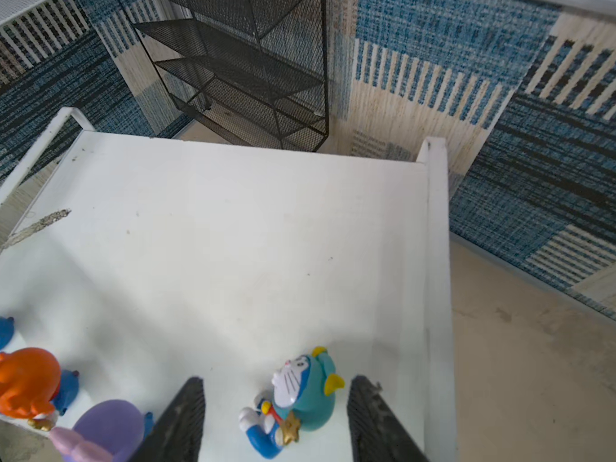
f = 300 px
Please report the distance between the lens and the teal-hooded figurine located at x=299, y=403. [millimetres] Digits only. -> 135
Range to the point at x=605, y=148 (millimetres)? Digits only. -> 366
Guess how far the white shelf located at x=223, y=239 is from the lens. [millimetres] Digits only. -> 196
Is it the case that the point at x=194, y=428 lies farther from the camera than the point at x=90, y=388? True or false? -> False
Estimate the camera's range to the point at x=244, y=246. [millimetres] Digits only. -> 192
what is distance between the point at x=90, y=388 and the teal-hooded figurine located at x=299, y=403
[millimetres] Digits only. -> 116
